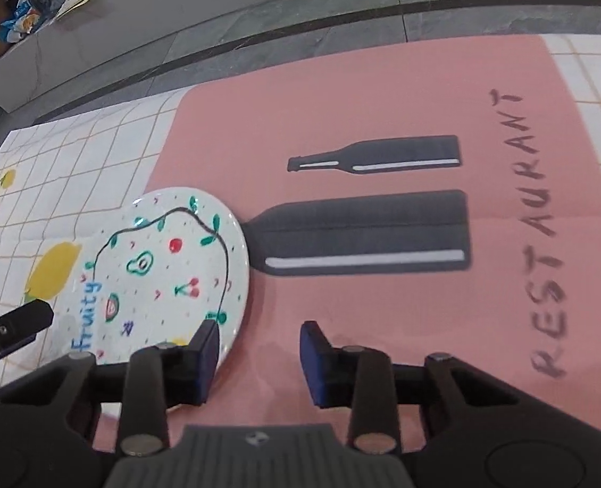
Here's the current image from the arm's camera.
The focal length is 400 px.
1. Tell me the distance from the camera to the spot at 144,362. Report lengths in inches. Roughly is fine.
3 inches
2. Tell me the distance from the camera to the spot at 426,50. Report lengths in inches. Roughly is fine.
10 inches
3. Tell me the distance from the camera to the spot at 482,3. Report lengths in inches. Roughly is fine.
32 inches
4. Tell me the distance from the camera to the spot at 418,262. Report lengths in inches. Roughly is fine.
7 inches
